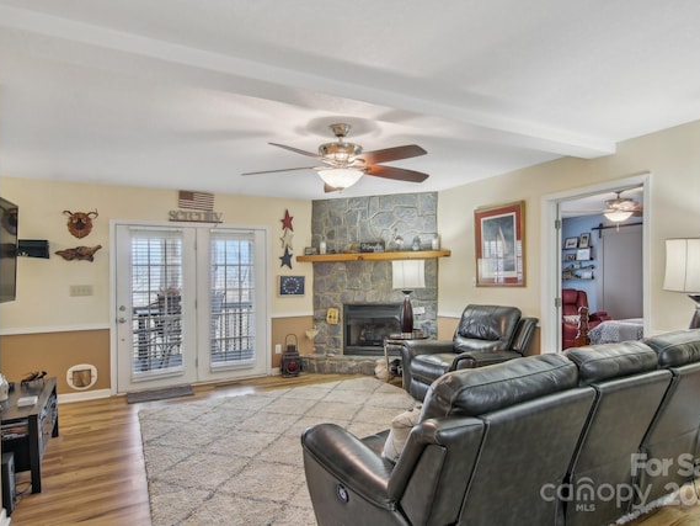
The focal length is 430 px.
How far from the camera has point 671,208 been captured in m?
3.21

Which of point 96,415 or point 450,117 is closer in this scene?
point 450,117

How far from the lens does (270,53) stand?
7.02 feet

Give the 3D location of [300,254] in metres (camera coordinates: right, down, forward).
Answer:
(-0.68, -0.12, 6.05)

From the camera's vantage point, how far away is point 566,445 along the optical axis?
168 cm

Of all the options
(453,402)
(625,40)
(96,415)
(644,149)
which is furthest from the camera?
(96,415)

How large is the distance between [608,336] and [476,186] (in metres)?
2.53

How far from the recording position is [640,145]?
3.41 metres

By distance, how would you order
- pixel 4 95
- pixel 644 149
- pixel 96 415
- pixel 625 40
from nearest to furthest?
pixel 625 40, pixel 4 95, pixel 644 149, pixel 96 415

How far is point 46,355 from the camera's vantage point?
472cm

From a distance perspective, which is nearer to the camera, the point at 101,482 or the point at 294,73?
the point at 294,73

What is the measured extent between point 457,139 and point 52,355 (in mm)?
4691

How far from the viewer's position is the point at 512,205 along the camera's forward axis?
4.57 metres

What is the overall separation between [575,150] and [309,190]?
3.06 metres

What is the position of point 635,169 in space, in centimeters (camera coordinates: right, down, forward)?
(232, -76, 344)

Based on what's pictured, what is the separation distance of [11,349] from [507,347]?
5.06m

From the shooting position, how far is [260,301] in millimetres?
5817

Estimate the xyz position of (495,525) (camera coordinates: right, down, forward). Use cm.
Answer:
(54, 98, 160)

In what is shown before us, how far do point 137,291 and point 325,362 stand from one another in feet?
8.06

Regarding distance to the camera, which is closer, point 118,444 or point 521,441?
point 521,441

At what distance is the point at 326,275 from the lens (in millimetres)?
6038

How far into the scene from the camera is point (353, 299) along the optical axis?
5.92 m

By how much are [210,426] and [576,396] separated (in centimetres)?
312
